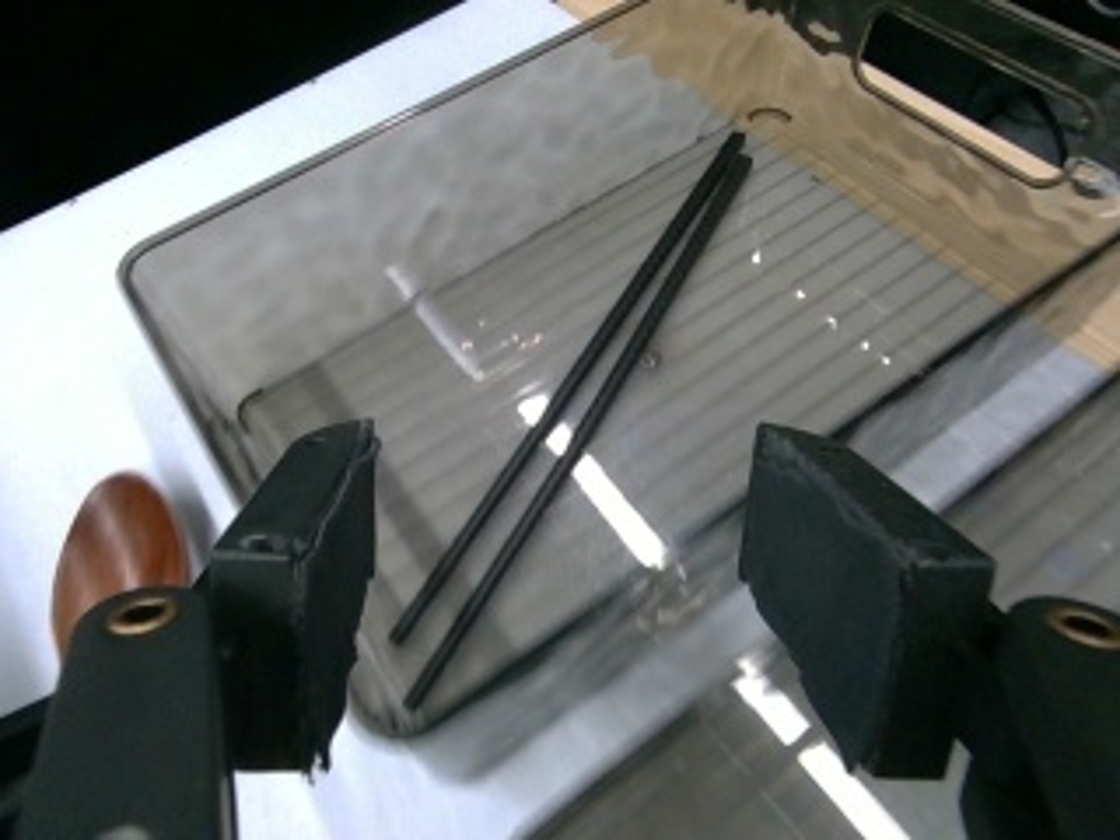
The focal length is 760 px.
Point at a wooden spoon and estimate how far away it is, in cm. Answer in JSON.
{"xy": [124, 554], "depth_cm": 22.3}
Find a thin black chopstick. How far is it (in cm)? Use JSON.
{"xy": [729, 183], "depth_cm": 29.5}
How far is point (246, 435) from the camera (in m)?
0.26
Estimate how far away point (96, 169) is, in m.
0.39
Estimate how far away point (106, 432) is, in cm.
27.4
